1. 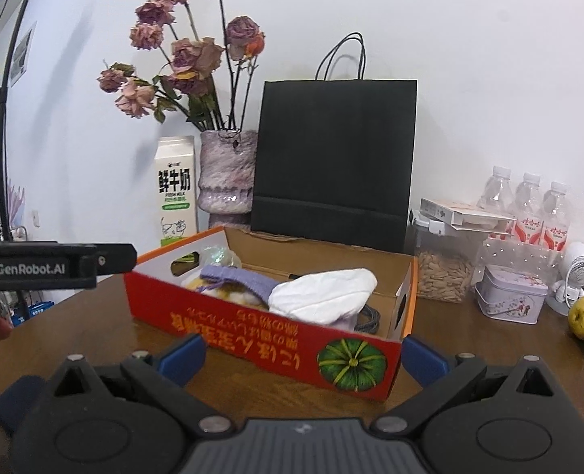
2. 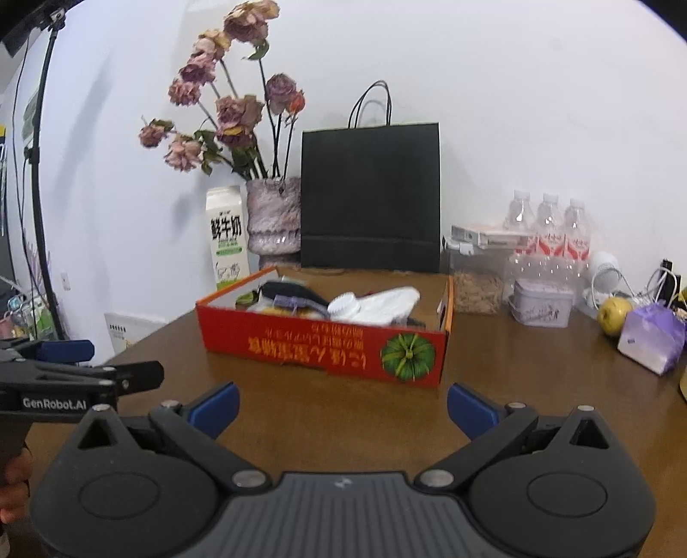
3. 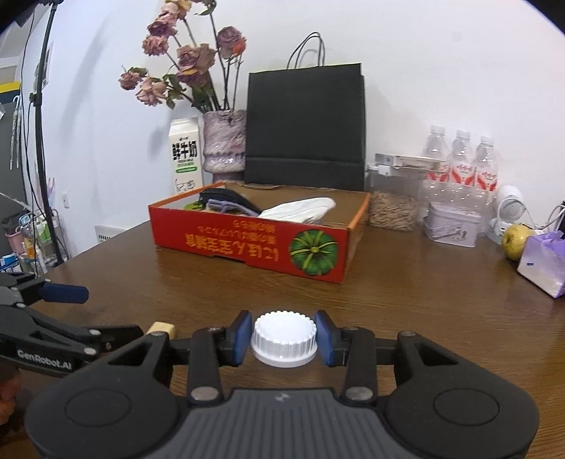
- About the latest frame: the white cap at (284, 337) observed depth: 4.7 in.
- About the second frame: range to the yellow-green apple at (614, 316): 15.3 in.
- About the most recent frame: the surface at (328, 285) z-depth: 12.2 in.
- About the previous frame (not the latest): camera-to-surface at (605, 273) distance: 18.2 in.
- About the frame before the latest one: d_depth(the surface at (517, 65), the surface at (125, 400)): 4.9 in.
